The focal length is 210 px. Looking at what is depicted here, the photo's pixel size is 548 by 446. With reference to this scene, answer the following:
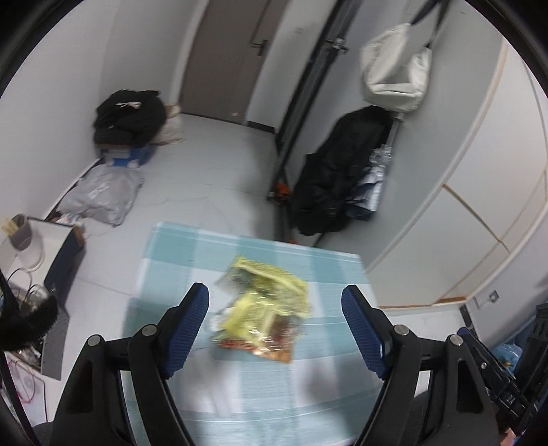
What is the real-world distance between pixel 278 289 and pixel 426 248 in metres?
0.505

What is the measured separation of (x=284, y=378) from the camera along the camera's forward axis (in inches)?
9.47

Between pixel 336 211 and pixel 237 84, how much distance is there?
2.136 m

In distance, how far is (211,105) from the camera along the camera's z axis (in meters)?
2.037

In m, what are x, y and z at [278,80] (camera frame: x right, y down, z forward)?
(0.062, -1.681, 1.870)

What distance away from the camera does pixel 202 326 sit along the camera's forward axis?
257 mm

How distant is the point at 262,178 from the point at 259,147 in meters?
0.595

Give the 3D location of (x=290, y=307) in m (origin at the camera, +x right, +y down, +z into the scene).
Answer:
(0.025, 0.106, 0.295)

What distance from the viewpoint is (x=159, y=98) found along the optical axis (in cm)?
95.3

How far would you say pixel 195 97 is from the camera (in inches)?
75.83

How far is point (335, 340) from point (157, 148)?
5.258ft

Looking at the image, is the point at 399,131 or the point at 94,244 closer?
the point at 399,131

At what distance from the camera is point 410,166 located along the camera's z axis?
0.433 metres

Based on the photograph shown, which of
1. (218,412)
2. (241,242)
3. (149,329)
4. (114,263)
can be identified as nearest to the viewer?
(149,329)

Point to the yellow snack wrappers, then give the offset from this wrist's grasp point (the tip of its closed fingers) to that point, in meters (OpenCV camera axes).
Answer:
(263, 308), offset (-0.012, 0.067, 0.146)

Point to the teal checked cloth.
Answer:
(178, 247)

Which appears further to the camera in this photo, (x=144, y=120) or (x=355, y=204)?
(x=144, y=120)

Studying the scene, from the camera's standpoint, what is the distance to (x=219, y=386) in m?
0.206

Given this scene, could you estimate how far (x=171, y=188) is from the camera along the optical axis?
1.062 metres
